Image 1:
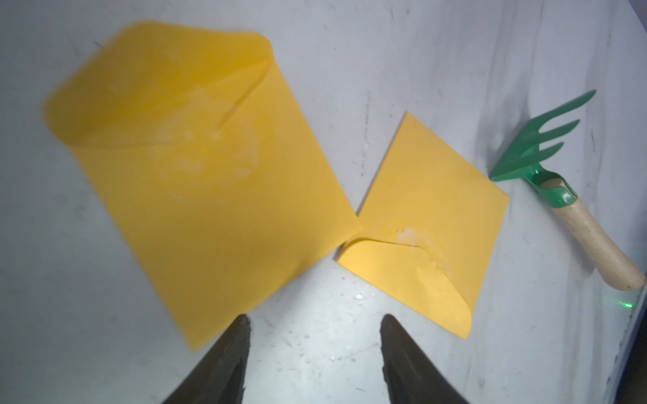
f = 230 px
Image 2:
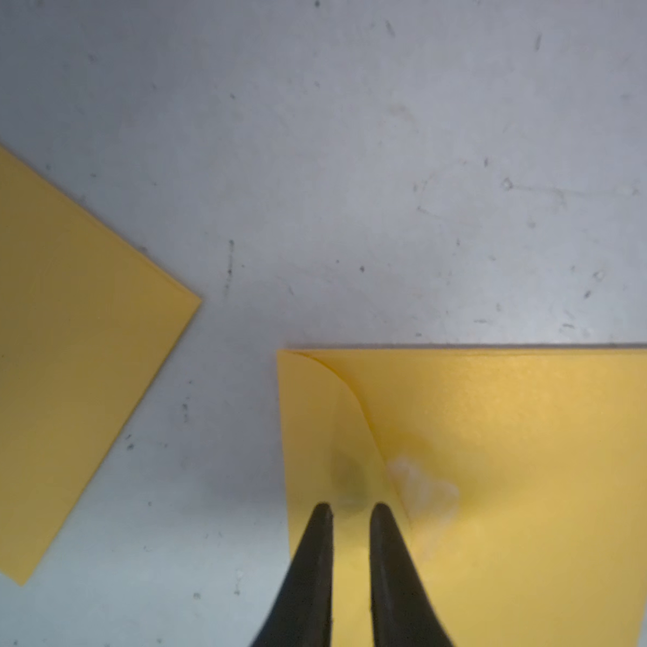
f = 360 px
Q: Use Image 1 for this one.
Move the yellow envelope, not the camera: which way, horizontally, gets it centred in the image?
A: right
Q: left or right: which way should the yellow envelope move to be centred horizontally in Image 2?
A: right
